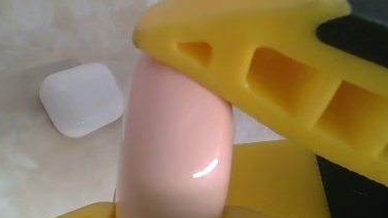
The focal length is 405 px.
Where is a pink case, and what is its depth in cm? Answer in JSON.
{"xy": [172, 156], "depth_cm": 7.0}
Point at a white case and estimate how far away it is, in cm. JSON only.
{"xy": [82, 98], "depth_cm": 25.9}
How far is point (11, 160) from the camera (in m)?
0.227
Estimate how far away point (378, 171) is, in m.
0.065
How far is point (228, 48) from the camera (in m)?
0.067
